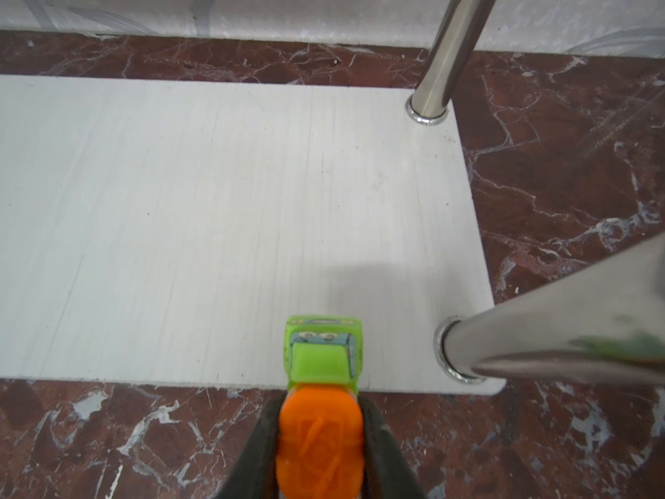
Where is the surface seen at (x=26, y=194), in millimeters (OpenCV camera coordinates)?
(-193, -33, 166)

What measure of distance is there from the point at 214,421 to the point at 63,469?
0.314 feet

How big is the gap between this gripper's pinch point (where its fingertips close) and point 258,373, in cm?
5.6

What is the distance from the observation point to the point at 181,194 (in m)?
0.174

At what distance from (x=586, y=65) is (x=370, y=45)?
252 millimetres

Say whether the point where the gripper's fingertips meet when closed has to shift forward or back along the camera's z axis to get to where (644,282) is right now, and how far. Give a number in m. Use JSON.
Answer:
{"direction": "back", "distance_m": 0.021}

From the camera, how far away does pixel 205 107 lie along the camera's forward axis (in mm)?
202

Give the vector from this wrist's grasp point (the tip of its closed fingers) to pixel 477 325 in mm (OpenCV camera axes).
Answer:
(72, -19, 37)

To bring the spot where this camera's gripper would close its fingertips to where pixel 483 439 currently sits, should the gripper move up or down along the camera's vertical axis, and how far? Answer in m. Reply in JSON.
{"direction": "down", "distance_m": 0.068}

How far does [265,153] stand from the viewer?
190mm

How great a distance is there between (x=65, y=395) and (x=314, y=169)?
0.739 feet

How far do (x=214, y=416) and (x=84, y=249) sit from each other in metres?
0.128

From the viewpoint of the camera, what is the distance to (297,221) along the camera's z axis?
0.171 m

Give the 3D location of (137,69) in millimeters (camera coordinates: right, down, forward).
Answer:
(-220, -189, 304)

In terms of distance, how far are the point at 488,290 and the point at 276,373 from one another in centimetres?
12.3

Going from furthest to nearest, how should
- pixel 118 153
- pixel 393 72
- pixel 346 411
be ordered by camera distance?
pixel 393 72 > pixel 118 153 > pixel 346 411

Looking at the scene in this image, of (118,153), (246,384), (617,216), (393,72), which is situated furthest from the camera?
(393,72)

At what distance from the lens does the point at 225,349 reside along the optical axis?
0.142 metres

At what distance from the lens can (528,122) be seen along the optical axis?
0.309 m

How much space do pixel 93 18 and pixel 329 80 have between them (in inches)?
12.42

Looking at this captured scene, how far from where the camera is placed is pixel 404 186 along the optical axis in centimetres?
18.7

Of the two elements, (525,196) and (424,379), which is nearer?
(424,379)

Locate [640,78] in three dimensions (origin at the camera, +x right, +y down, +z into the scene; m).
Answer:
(0.349, -0.182, 0.345)

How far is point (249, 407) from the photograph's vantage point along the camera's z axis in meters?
0.190

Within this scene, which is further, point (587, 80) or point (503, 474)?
point (587, 80)

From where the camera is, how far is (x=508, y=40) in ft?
1.236

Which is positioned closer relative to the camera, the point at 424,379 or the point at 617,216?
the point at 424,379
